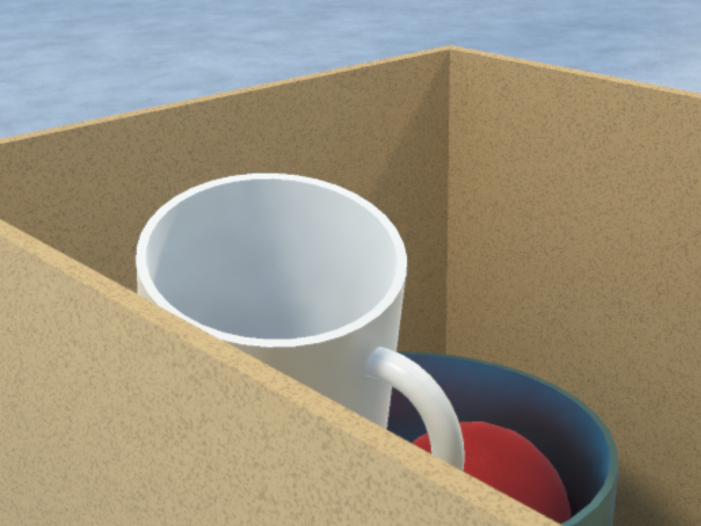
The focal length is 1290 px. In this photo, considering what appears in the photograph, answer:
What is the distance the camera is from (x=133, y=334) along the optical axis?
1.119 feet

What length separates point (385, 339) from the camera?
1.335 feet

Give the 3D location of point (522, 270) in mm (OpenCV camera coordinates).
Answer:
(84, 4, 642)

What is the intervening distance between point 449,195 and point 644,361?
13.5cm

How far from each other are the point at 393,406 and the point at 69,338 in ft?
0.85

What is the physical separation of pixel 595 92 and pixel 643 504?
196 mm

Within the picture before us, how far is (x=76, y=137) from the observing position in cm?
51.7

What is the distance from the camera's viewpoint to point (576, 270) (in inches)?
24.19

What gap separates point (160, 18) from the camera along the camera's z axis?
6.476 ft

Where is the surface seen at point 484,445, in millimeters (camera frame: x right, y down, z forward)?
(55, 75, 538)

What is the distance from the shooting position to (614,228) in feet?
1.94

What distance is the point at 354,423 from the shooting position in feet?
0.92

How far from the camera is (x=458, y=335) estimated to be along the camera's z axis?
2.264 ft

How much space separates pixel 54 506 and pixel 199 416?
0.11 meters

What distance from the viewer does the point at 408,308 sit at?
0.67 m

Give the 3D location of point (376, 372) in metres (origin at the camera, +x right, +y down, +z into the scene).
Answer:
(0.008, 0.034, 0.399)
